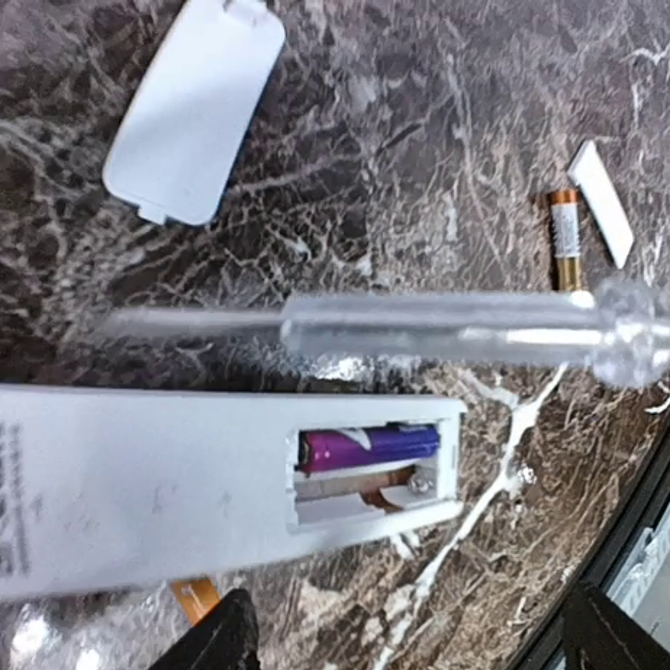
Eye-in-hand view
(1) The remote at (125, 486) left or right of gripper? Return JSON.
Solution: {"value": "left"}
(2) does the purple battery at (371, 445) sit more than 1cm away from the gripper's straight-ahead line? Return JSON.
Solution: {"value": true}
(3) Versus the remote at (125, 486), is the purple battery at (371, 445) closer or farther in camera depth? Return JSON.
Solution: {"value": "farther"}
